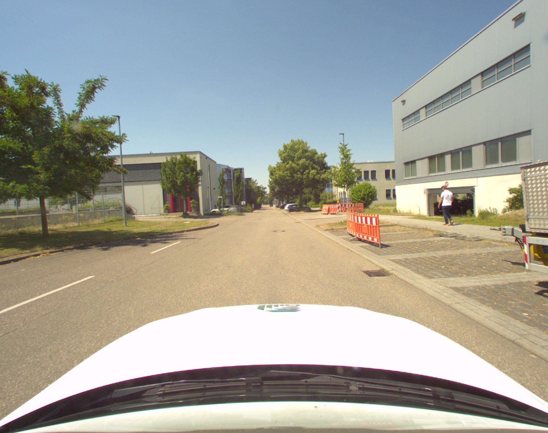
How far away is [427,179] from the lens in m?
24.8

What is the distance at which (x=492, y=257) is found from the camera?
21.2ft

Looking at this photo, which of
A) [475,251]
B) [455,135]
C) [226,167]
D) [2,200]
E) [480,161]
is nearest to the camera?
[475,251]

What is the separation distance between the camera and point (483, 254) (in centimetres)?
685

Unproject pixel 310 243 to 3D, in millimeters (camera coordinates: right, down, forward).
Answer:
(1511, 1080, 10701)

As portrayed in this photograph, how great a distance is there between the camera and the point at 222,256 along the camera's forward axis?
8648 mm

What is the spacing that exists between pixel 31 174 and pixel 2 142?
2120 millimetres

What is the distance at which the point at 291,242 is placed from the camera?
450 inches

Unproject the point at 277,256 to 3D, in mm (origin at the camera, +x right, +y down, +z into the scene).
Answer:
(124, 1219, 8333)

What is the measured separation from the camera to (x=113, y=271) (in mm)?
7010

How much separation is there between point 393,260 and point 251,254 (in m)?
4.31

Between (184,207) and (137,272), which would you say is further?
(184,207)

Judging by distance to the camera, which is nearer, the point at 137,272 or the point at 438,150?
the point at 137,272

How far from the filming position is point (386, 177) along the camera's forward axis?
149 feet

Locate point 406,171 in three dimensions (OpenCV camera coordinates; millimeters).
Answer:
(14665, -4932, 28617)

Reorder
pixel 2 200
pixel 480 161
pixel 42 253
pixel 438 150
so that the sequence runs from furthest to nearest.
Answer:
1. pixel 438 150
2. pixel 480 161
3. pixel 2 200
4. pixel 42 253

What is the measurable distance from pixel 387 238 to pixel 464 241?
8.93 feet

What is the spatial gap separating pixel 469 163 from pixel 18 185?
2659 centimetres

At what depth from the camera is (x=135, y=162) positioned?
3935 cm

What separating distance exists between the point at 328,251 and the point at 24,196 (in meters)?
10.9

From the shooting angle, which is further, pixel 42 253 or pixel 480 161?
pixel 480 161

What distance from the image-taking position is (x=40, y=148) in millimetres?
10435

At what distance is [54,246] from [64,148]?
3918mm
